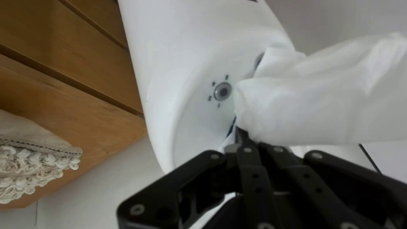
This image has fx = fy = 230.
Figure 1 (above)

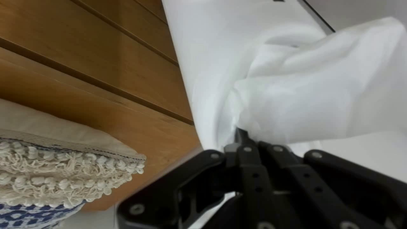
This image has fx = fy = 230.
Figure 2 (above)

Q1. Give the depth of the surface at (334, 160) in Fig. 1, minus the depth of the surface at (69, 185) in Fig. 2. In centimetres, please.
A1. -24.6 centimeters.

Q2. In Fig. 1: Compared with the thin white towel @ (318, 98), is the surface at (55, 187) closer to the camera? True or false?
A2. False.

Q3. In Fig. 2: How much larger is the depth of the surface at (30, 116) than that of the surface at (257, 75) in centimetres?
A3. 16.6 centimeters.

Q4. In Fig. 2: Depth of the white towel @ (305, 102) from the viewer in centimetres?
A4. 16.4 centimeters.

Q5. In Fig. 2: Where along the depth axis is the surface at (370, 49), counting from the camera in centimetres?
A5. 16.5 centimeters.

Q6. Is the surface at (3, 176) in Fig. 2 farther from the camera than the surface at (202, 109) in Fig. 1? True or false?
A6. True.

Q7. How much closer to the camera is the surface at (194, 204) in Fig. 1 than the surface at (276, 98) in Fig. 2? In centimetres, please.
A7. 5.4 centimeters.

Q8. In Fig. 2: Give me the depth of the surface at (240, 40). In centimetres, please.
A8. 16.4 centimeters.

